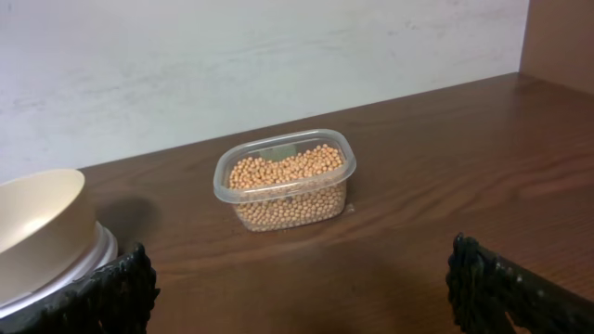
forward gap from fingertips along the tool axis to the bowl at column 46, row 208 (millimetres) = 231
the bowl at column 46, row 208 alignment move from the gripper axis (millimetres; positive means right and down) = -300, 125
